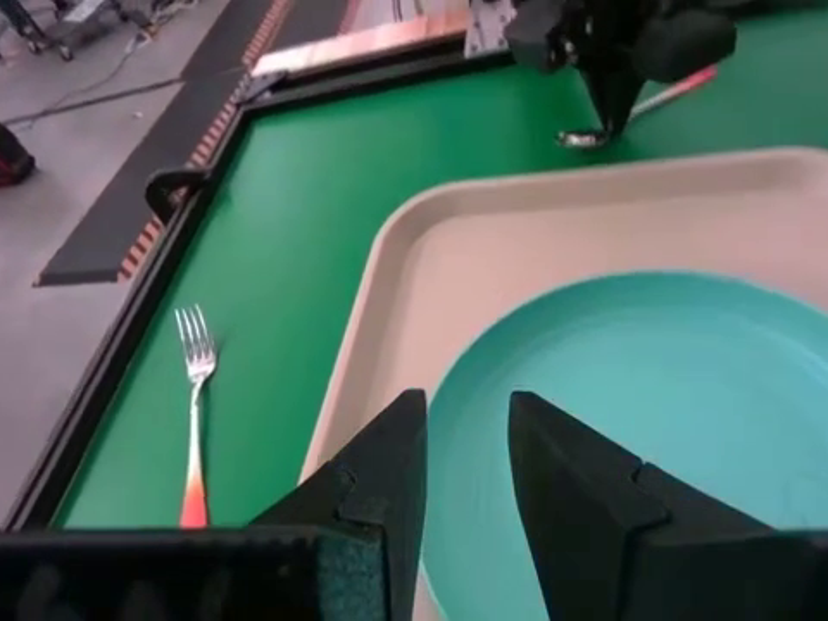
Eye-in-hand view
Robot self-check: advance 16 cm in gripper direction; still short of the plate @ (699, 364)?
Yes
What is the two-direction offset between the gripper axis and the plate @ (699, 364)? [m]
0.160 m right, 0.088 m down
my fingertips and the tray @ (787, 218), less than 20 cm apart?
No
